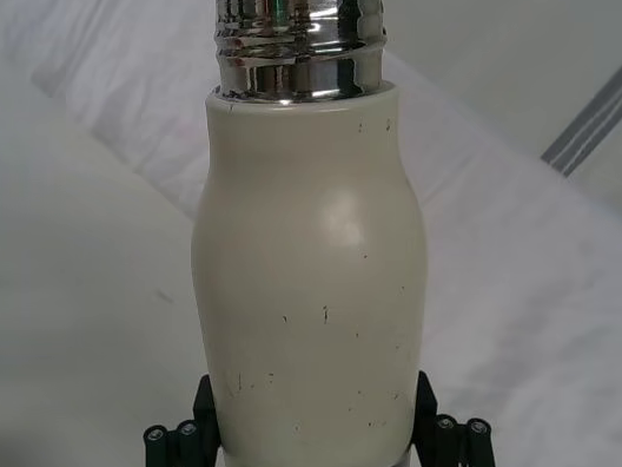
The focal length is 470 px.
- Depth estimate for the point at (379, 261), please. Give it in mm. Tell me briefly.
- The point at (379, 261) is at a depth of 120 millimetres.
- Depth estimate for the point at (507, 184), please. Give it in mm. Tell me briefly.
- The point at (507, 184) is at a depth of 544 millimetres.
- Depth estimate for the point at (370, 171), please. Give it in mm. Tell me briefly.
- The point at (370, 171) is at a depth of 117 millimetres.
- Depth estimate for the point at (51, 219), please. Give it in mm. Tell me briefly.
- The point at (51, 219) is at a depth of 425 millimetres.
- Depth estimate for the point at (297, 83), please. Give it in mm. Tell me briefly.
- The point at (297, 83) is at a depth of 106 millimetres.
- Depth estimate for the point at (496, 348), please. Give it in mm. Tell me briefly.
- The point at (496, 348) is at a depth of 575 millimetres.
